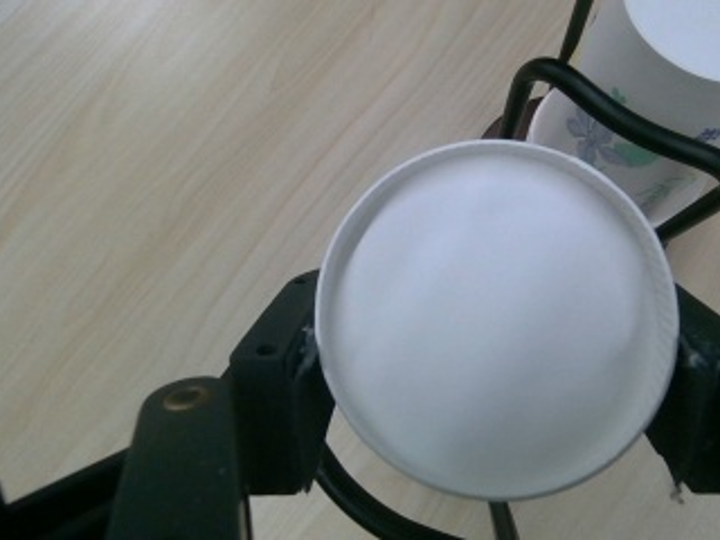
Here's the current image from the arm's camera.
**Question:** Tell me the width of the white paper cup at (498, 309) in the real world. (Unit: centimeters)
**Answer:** Close to 5.7 centimetres.

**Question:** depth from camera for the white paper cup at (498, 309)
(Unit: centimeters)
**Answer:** Depth: 7.9 centimetres.

